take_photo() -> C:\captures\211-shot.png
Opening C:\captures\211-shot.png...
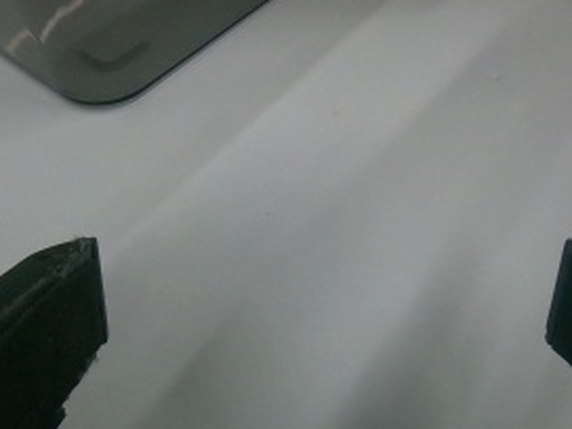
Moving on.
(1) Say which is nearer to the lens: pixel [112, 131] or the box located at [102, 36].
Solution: Pretty sure it's pixel [112, 131].
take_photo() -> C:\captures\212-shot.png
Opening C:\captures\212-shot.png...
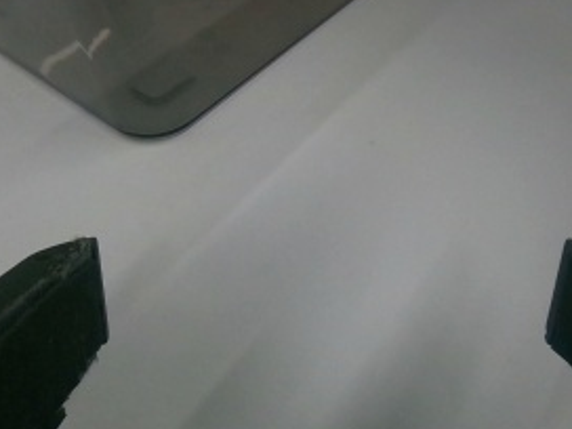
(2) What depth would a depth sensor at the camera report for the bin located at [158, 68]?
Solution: Roughly 207 millimetres from the viewpoint.
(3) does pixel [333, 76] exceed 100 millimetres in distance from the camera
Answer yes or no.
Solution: yes
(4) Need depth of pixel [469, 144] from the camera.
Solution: 183 millimetres, roughly.
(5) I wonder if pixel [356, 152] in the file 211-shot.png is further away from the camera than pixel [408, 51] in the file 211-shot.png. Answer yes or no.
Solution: no
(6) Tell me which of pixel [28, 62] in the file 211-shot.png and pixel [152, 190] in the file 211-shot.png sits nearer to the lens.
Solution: Pixel [152, 190] in the file 211-shot.png is in front.
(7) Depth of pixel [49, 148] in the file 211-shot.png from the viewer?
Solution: Roughly 160 millimetres from the viewpoint.
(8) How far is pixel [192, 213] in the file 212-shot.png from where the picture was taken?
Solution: Depth: 163 millimetres.
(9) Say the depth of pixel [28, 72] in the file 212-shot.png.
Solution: Roughly 207 millimetres from the viewpoint.
